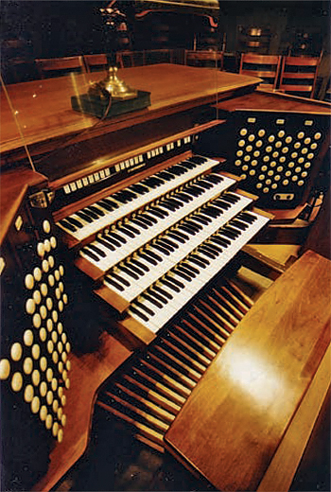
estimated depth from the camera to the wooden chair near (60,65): 3.0 m
